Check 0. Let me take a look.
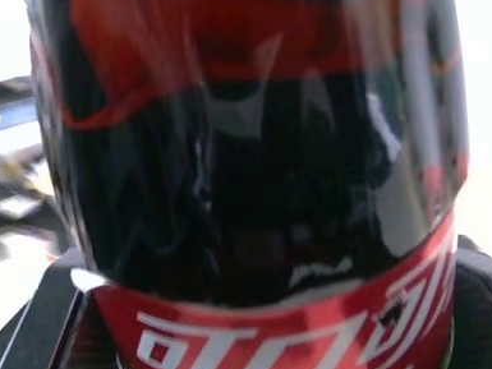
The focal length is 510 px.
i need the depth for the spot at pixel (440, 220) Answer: Roughly 0.062 metres.
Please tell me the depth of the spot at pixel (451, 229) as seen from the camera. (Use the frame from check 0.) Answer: Roughly 0.066 metres.
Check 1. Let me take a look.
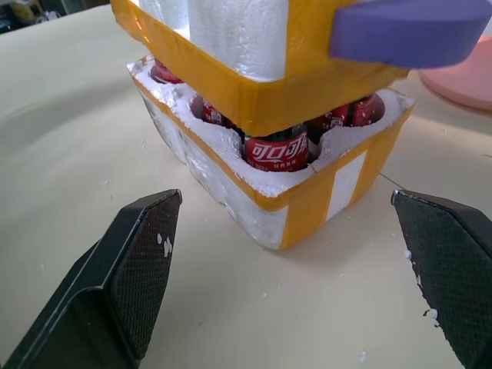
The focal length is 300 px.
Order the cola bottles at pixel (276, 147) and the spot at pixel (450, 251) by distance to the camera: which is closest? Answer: The spot at pixel (450, 251).
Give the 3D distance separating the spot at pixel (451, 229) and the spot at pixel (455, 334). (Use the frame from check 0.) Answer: Roughly 0.018 metres.
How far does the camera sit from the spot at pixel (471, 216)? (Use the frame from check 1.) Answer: Roughly 0.072 metres.
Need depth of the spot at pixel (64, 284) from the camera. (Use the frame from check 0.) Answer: Roughly 0.066 metres.
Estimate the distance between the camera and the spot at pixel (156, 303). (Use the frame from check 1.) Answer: Roughly 0.077 metres.
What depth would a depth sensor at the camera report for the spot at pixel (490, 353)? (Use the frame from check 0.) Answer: Roughly 0.068 metres.
